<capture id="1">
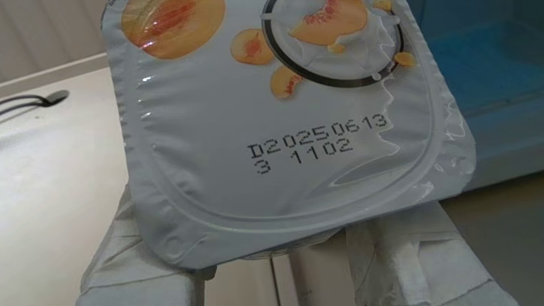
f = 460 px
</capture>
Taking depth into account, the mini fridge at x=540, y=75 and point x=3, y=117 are 865mm apart.
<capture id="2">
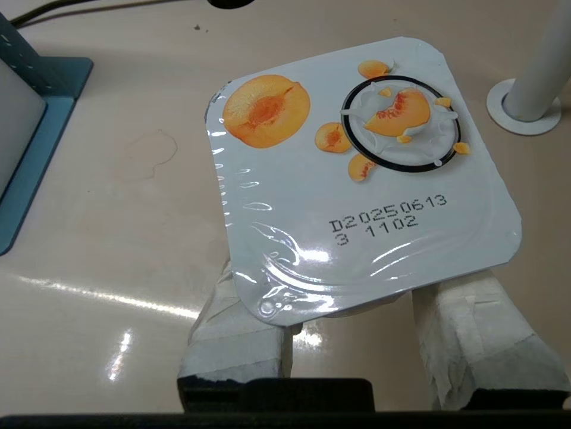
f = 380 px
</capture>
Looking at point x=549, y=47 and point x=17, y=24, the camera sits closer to point x=549, y=47.
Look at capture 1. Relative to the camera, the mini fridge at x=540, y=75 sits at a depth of 498mm.
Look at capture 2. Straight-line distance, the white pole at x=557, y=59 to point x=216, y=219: 265mm.
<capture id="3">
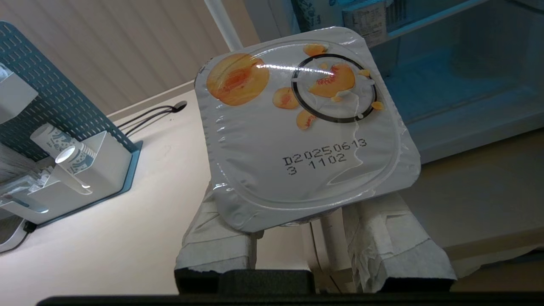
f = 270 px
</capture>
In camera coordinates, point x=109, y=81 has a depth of 918mm.
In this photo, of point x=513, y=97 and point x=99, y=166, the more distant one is point x=99, y=166.
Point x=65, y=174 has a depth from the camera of 664mm.
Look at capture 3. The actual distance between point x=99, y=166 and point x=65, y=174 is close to 87mm.
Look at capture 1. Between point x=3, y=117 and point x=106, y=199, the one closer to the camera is point x=106, y=199.
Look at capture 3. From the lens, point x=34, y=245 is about 695mm away.
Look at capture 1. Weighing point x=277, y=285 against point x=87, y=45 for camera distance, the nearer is point x=277, y=285.
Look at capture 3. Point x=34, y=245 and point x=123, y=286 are 374mm apart.
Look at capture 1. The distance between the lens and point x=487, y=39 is 570mm.
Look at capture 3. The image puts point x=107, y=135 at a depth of 733mm.
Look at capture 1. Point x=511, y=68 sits 517mm from the camera.
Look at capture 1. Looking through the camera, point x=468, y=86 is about 507mm away.
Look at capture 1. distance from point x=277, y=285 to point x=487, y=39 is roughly 398mm
